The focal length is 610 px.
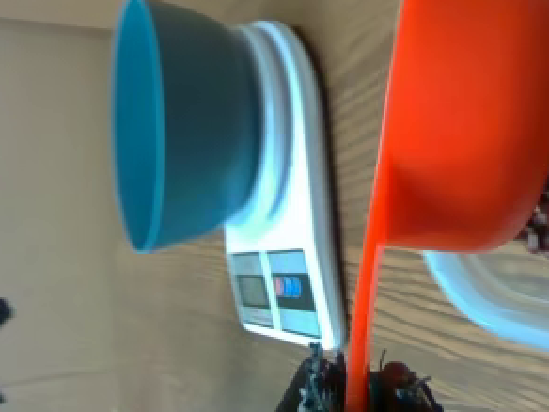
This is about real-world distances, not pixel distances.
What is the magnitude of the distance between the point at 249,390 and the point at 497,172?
0.468m

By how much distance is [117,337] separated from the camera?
114.6 centimetres

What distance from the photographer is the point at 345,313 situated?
374 mm

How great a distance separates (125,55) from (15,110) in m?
0.697

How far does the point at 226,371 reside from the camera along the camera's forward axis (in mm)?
595

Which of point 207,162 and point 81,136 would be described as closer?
point 207,162

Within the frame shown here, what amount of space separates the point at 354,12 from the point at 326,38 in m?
0.037

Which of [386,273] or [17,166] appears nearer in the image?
[386,273]

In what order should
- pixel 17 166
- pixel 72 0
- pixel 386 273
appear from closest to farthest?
pixel 386 273
pixel 72 0
pixel 17 166

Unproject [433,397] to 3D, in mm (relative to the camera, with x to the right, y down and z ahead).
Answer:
(77, 93, 292)

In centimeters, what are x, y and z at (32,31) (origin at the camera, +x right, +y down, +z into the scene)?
(-40.3, -29.8, 108.9)

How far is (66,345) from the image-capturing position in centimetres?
114.2

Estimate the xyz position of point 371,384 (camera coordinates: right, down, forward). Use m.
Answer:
(0.013, 0.024, 0.082)

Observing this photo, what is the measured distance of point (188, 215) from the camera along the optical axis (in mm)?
370

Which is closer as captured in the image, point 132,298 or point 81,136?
point 132,298

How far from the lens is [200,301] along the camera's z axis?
0.668 meters

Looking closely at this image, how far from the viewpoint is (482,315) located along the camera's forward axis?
0.505 feet

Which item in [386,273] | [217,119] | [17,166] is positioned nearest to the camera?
[386,273]

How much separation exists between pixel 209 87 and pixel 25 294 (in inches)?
33.44

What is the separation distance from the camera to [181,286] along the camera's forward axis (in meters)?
0.732

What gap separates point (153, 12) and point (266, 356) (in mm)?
277

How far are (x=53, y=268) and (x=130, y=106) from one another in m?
0.713

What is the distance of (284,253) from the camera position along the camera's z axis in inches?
15.83
